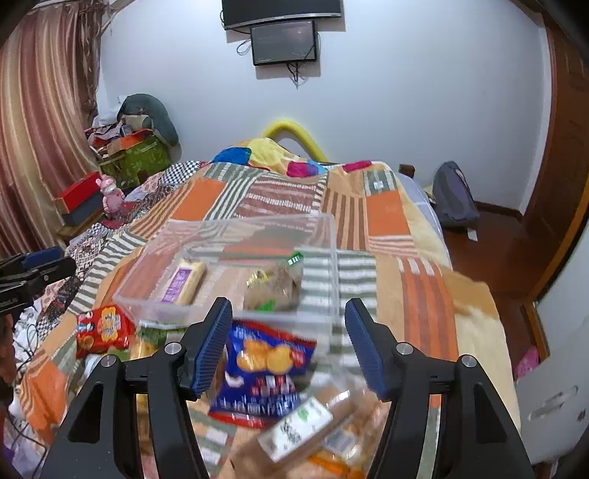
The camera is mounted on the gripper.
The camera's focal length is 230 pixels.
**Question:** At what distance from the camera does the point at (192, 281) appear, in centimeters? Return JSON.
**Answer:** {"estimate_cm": 29.6}

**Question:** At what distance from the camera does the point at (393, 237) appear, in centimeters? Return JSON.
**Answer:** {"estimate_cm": 47.0}

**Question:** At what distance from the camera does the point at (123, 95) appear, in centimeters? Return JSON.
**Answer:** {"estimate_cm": 122.7}

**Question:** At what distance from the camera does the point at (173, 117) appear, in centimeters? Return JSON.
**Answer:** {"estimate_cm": 145.2}

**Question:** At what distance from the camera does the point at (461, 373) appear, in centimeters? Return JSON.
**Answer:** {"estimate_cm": 5.4}

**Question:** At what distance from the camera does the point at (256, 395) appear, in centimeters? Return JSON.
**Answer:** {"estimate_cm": 15.3}

